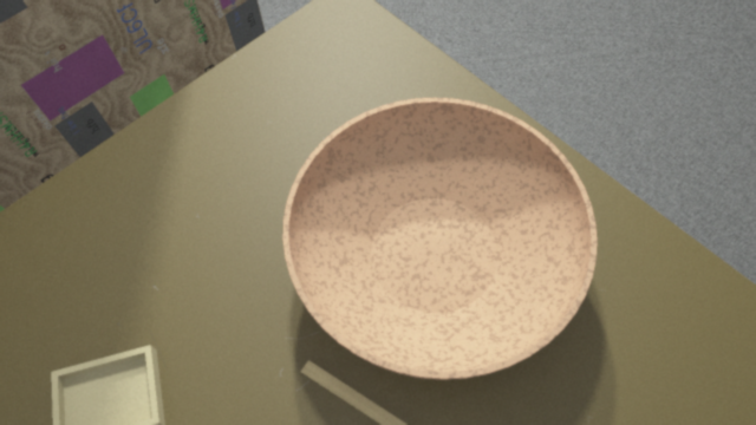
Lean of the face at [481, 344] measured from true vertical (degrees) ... 54°
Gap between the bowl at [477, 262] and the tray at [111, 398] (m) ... 0.122 m
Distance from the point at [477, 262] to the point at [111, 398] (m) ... 0.296 m
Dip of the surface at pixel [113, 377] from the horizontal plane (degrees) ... 0°
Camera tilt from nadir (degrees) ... 28°
